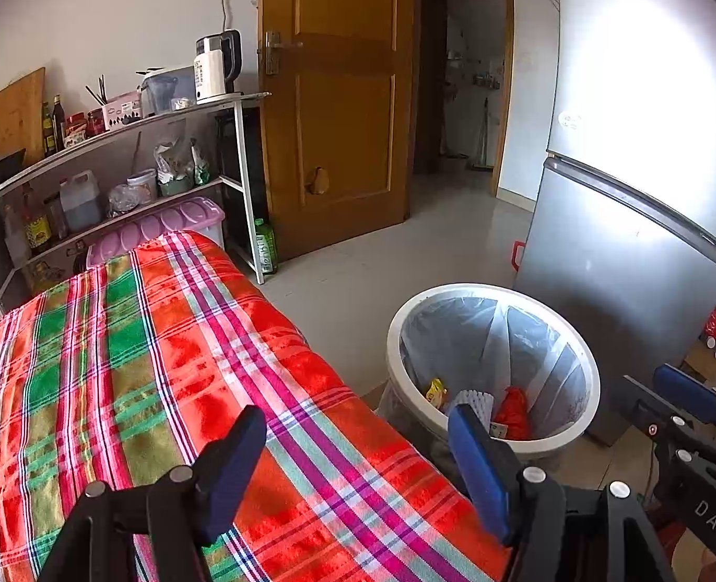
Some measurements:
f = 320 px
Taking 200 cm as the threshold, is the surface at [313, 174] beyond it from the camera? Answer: no
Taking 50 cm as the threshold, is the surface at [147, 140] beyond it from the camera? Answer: yes
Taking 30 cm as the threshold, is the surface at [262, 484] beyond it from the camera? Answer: no
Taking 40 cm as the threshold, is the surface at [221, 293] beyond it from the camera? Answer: no
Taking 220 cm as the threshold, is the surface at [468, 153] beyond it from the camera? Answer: yes
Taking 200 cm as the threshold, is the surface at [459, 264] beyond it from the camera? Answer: no
